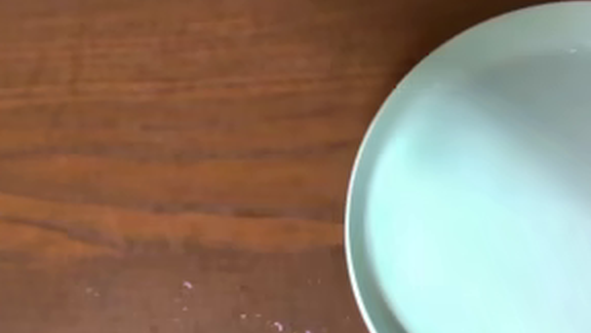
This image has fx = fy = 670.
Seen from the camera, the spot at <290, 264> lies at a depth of 317 mm.
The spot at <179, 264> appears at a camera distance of 319 mm.
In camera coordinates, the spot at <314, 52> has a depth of 335 mm.
